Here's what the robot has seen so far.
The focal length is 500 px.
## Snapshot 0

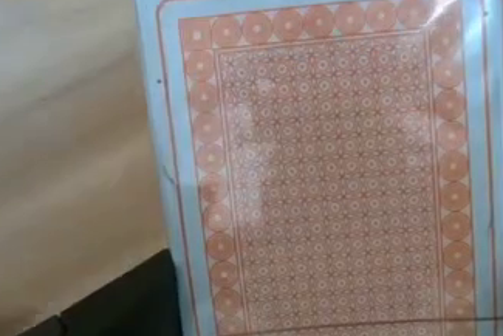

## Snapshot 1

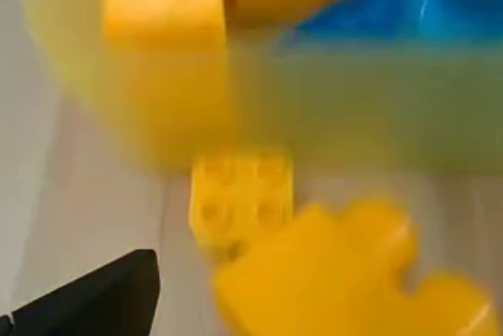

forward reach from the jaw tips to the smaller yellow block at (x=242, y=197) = 0.048m
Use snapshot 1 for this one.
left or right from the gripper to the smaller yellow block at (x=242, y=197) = left
